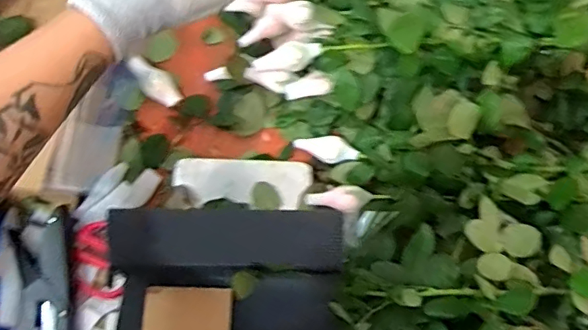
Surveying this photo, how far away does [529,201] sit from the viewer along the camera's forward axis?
2.129ft

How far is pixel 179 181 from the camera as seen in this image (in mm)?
675

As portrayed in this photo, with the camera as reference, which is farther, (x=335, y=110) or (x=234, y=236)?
(x=335, y=110)

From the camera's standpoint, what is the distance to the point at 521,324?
53.1cm

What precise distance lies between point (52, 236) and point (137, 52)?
0.888 ft

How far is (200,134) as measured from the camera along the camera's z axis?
2.373 ft

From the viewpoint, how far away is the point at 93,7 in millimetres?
369

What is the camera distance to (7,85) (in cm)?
33.4

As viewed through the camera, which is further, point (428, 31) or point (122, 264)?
point (428, 31)

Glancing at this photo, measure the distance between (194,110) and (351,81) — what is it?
234 mm

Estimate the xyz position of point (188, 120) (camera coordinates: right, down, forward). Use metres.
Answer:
(-0.147, -0.061, 0.731)

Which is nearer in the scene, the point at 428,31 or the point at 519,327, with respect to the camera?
the point at 519,327

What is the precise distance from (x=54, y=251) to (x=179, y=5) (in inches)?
14.43

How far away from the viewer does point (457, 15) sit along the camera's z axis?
62.7 cm

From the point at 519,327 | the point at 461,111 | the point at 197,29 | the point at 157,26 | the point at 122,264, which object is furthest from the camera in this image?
the point at 197,29

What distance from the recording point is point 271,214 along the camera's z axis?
1.582 feet

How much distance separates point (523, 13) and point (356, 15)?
0.657 ft

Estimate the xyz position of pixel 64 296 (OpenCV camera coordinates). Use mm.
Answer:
(-266, 152, 603)

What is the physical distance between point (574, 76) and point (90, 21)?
581 mm

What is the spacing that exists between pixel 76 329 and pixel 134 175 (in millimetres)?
205

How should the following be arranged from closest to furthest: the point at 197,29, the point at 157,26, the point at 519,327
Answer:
the point at 157,26 < the point at 519,327 < the point at 197,29

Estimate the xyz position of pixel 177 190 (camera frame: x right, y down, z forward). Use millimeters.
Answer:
(-149, 33, 670)

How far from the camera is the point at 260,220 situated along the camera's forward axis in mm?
482
